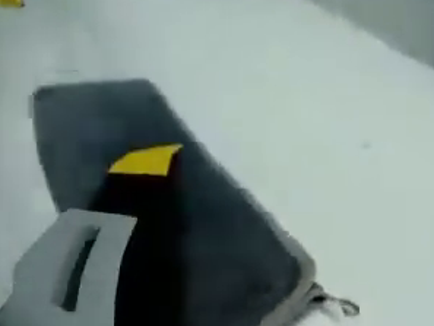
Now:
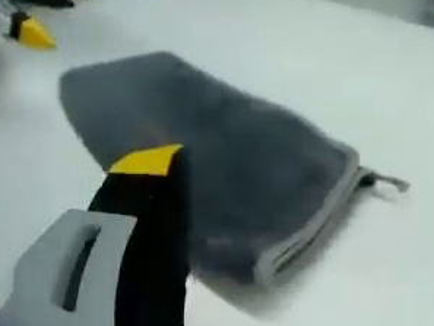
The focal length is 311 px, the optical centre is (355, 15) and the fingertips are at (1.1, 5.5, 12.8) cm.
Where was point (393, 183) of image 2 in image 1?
[345, 305]
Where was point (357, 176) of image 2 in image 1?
[309, 294]
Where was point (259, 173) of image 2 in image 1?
[200, 268]
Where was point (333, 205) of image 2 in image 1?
[277, 323]
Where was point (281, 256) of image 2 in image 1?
out of view
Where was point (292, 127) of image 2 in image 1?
[249, 220]
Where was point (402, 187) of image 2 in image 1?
[353, 310]
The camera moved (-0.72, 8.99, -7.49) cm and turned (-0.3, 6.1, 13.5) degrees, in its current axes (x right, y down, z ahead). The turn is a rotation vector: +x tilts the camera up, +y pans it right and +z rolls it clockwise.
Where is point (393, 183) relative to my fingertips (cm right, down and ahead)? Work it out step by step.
Same point in image 1: (345, 305)
Lens distortion: too large to triangulate
Depth ≈ 26.0 cm
Right of the camera ≈ 3.6 cm
Down from the camera ≈ 15.8 cm
Offset = (right, down, depth) - fingertips = (3.6, 15.8, 26.0) - (1.1, 5.5, 12.8) = (2.5, 10.3, 13.2) cm
If I closed now, would that point be between the fingertips? no
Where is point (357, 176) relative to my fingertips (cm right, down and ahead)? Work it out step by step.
Same point in image 1: (309, 294)
Lens distortion: too large to triangulate
Depth ≈ 24.9 cm
Right of the camera ≈ 0.2 cm
Down from the camera ≈ 14.2 cm
Offset = (right, down, depth) - fingertips = (0.2, 14.2, 24.9) - (1.1, 5.5, 12.8) = (-0.9, 8.7, 12.1) cm
If I closed now, would that point be between the fingertips? no
